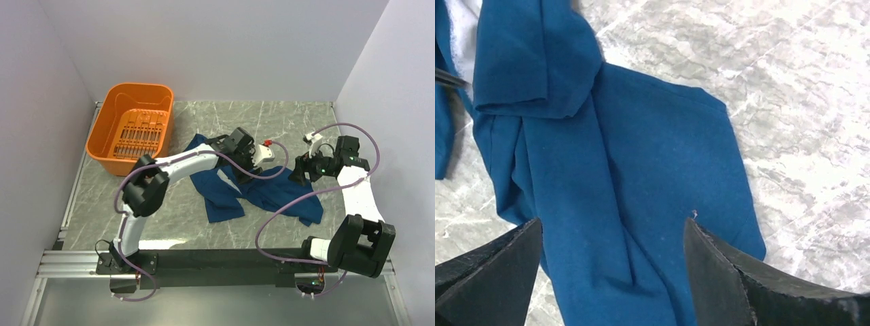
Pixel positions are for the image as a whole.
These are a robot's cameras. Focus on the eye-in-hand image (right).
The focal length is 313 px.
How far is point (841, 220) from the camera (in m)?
0.237
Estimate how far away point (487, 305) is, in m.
0.091
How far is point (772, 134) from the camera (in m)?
0.246
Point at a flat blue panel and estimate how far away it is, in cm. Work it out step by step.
Position in the image: (624, 159)
Edge pixels: (498, 212), (689, 87)
Apparent size = sqrt((689 - 498)^2 + (212 - 87)^2) = 228 px
Real size: about 19.9 cm
Depth = focal length * real size / apparent size = 313 * 19.9 / 228 = 27.3 cm
